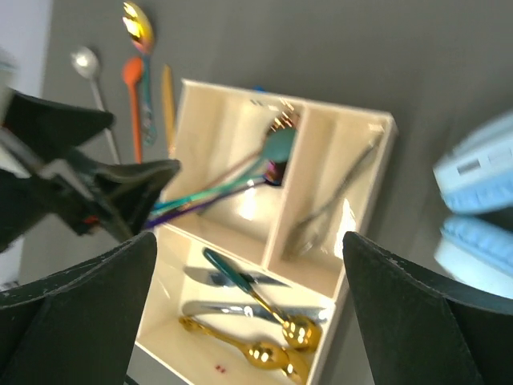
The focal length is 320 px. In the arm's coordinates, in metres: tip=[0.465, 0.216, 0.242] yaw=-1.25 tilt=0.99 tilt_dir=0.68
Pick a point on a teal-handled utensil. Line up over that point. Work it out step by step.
Teal-handled utensil: pixel (301, 333)
Where the gripper would land: (344, 219)
Error right in the picture: about -0.049 m
Error up in the picture: about -0.132 m
Picture right, in the arm's axes = (cos(yaw), sin(yaw)) = (cos(-1.25), sin(-1.25)) = (0.315, -0.949)
Picture up, in the arm's axes = (-sin(yaw), cos(yaw)) = (0.949, 0.315)
Move = error right * picture right + error up * picture up = -0.049 * (0.315, -0.949) + (-0.132) * (0.949, 0.315) = (-0.141, 0.005) m
Goal = tip + move = (0.465, 0.216) + (-0.141, 0.005) = (0.324, 0.221) m
Distance to move = sqrt((-0.141)^2 + 0.005^2) = 0.141 m
Lined up before the move (within 0.02 m)? 0.141 >= 0.02, so no
